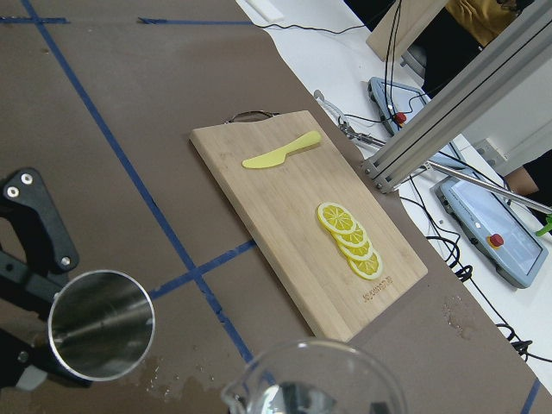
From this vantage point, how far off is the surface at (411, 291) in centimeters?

58.4

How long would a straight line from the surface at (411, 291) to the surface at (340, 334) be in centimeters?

17.6

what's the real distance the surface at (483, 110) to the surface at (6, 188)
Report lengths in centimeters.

54.3

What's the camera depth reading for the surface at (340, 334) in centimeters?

46.2

